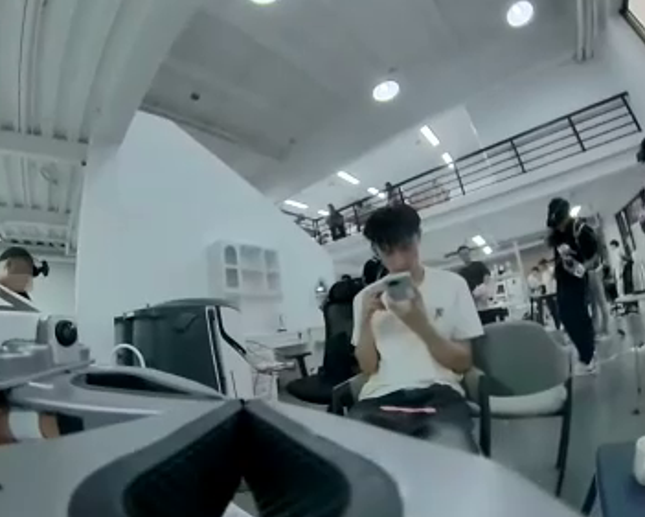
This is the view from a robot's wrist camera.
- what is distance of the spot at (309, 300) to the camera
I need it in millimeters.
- About 4258 mm
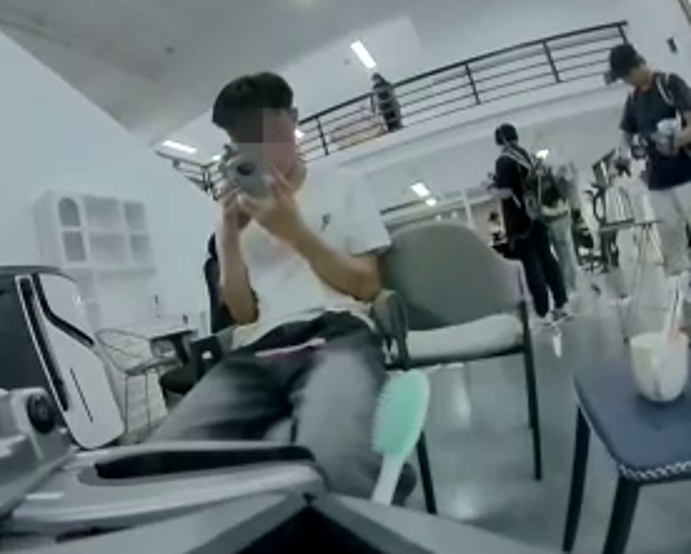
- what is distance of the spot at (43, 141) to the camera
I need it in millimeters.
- About 2466 mm
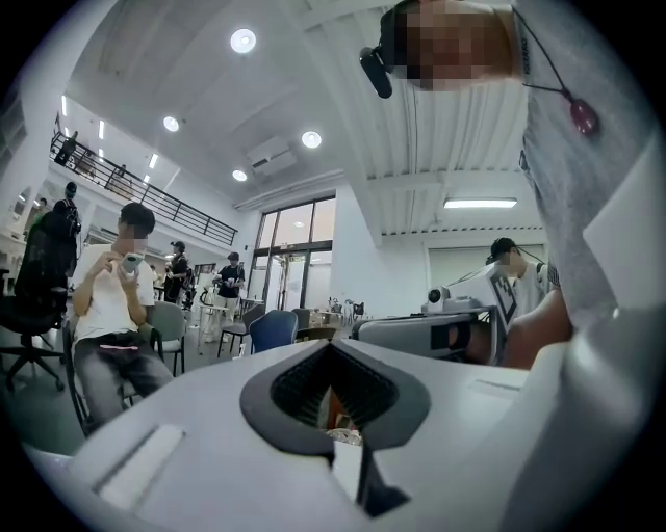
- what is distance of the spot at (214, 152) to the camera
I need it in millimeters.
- About 3992 mm
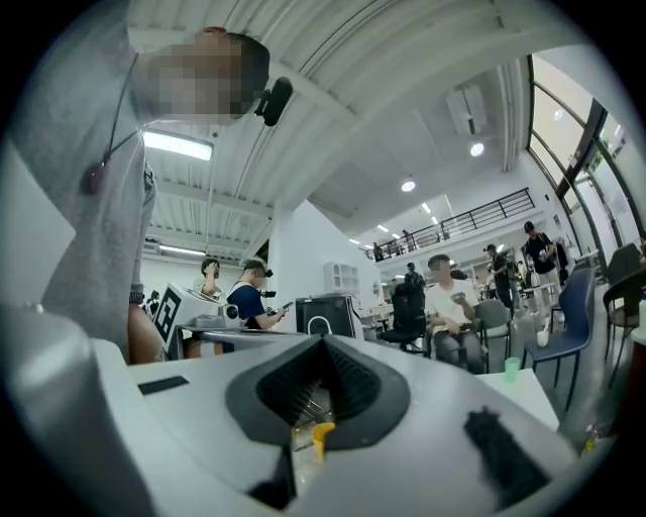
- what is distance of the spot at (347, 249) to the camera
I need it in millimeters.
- About 4347 mm
